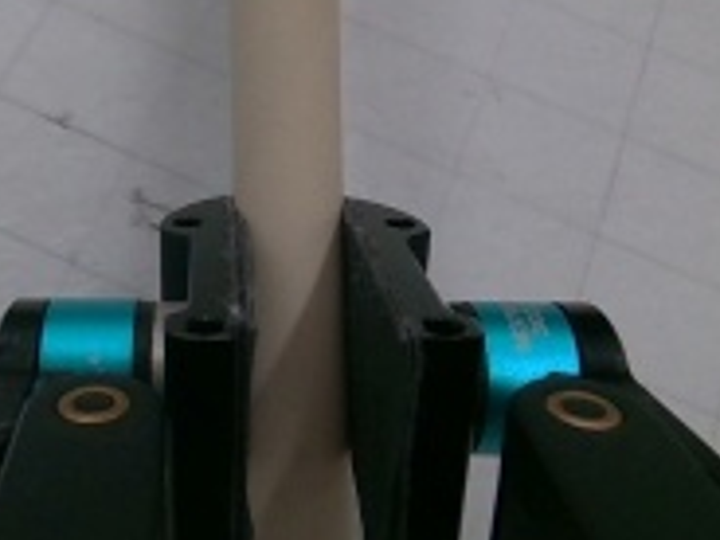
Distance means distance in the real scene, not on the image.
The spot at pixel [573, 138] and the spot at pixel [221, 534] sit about 9 centimetres from each other.
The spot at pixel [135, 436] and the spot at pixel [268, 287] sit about 4 centimetres from each other.
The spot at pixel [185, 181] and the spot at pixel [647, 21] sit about 9 centimetres from each other.
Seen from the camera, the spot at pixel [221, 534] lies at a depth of 8 centimetres.
